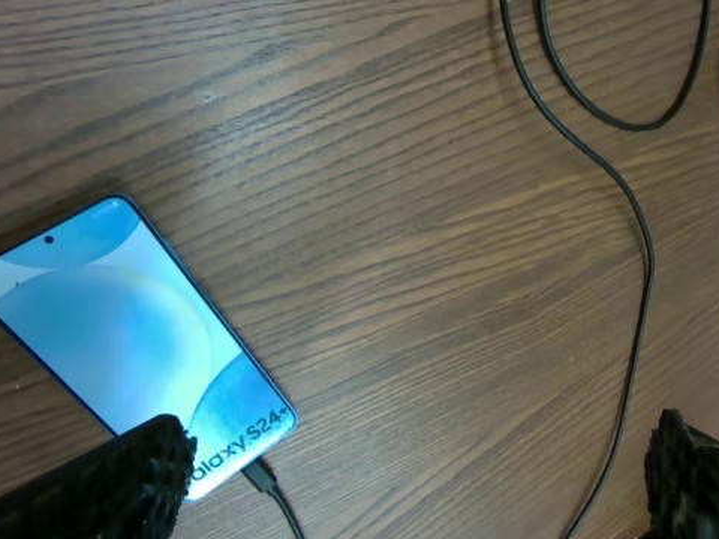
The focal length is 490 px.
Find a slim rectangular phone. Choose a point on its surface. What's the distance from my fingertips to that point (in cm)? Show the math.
Where the fingertips would meet: at (420, 442), depth ≈ 9.5 cm
Slim rectangular phone: at (122, 333), depth ≈ 23.5 cm
Forward = object depth - fingertip depth = 23.5 - 9.5 = 14.0 cm
Right of the fingertips ≈ -14.6 cm
Down from the fingertips ≈ -0.3 cm
Total distance = √(forward² + right² + down²) = √(14.0² + (-14.6)² + (-0.3)²) = 20.2 cm
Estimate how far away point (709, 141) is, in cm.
40.9
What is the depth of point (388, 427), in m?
0.32
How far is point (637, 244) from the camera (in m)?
0.39
